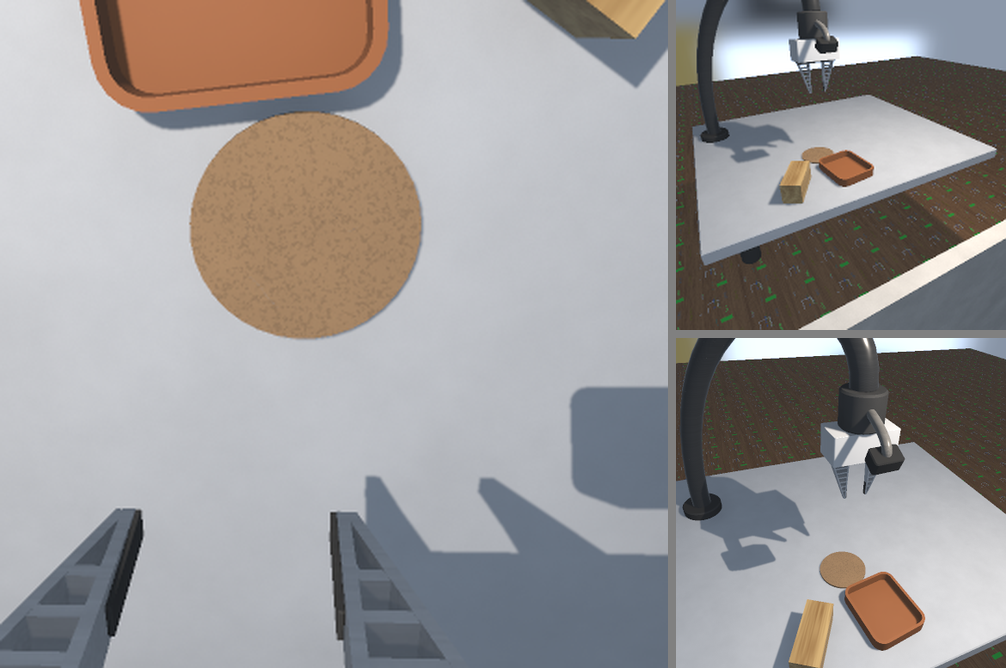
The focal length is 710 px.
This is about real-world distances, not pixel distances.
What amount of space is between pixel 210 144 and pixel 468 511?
21.5cm

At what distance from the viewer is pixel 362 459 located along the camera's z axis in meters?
0.344

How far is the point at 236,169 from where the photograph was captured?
0.283m

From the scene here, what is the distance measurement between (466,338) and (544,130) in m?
0.092

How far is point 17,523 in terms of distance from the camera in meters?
0.346

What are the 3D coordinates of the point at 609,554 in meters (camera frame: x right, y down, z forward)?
(0.139, 0.112, 0.376)

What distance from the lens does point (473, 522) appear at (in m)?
0.363

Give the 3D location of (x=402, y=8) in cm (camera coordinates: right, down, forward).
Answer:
(2.5, -12.2, 26.9)

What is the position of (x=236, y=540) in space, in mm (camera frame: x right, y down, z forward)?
(-50, 105, 358)

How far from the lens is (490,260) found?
12.22 inches

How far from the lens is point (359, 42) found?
0.270 m

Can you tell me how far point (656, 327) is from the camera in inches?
12.91

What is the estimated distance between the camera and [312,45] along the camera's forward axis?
26.9 cm

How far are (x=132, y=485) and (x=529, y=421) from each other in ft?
0.631

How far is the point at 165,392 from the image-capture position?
12.75 inches
